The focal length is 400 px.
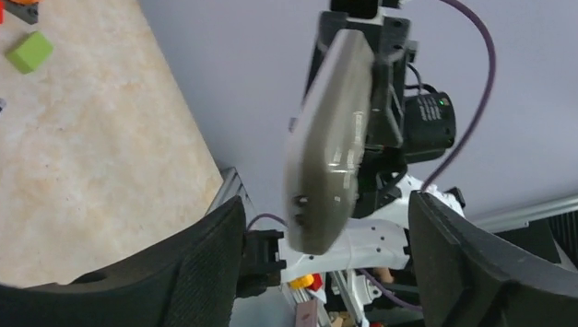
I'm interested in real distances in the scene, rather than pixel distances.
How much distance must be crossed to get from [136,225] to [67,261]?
123 mm

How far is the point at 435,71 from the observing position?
2.478ft

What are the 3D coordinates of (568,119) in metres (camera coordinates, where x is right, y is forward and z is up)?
(0.582, 0.765, 0.092)

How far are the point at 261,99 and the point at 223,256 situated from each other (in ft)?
2.414

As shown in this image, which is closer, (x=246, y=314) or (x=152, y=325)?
(x=152, y=325)

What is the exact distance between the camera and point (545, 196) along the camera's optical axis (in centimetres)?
85.3

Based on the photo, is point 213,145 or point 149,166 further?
point 213,145

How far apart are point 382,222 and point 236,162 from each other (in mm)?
409

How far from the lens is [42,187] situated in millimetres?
443

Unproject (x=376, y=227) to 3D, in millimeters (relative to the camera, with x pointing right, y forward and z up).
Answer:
(135, 601, -98)

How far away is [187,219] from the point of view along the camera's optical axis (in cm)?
68.3

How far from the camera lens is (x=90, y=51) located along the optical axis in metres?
0.569

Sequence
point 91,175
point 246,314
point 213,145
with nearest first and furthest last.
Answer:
point 91,175 < point 246,314 < point 213,145

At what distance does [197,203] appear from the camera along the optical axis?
73.2cm

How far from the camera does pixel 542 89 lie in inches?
29.37

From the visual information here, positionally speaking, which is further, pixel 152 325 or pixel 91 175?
pixel 91 175

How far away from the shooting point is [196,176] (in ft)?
2.472

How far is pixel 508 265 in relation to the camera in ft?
0.277

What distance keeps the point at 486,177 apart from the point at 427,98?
594 millimetres

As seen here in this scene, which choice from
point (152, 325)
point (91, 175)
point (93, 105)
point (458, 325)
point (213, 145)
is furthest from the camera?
point (213, 145)

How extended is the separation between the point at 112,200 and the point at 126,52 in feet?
0.818

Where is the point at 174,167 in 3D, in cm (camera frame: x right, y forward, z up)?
(-18.8, 68.9, -0.5)

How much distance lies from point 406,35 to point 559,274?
226 mm
